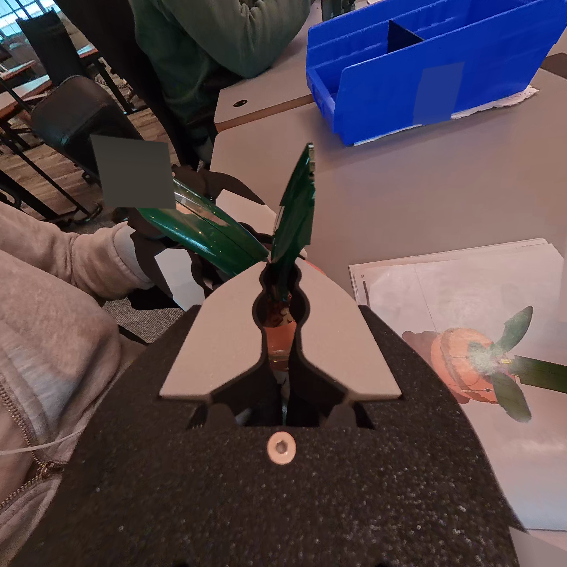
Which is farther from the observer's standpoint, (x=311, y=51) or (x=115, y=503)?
(x=311, y=51)

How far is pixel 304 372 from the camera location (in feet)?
0.229

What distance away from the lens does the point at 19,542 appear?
0.585ft

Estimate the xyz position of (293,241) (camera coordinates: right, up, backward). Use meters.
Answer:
(0.004, 0.018, -0.103)

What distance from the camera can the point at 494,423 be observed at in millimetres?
155

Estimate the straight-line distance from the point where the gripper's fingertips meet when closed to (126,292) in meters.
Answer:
0.293

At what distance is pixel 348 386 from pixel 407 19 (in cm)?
61.4

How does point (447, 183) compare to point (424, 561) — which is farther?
point (447, 183)

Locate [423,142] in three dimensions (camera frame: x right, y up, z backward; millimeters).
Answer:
(202, 202, -342)

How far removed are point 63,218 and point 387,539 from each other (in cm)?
281.9

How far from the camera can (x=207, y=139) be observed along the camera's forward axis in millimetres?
825

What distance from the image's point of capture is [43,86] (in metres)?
1.873

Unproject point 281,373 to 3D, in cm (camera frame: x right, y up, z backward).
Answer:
(-0.2, -8.0, -21.3)

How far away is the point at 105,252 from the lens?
0.292 meters

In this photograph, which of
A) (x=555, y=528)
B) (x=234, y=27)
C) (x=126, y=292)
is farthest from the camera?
(x=234, y=27)

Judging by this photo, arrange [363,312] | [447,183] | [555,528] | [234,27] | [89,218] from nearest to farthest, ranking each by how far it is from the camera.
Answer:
[363,312] → [555,528] → [447,183] → [234,27] → [89,218]

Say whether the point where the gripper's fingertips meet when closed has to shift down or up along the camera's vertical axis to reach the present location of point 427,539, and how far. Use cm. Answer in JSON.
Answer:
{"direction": "down", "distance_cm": 5.2}

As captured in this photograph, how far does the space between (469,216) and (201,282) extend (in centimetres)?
28.3

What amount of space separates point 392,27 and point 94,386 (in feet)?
2.181

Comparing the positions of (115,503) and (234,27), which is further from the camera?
(234,27)

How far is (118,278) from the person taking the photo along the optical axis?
31.1cm

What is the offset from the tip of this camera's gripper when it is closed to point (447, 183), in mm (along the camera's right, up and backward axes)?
(201, 111, -146)

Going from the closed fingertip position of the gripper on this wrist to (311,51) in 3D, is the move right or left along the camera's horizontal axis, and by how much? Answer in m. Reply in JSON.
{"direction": "right", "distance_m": 0.052}

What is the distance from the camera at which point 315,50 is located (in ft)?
1.382

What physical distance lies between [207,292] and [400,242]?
0.207 metres

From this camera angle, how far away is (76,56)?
5.701ft

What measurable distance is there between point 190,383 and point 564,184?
393 millimetres
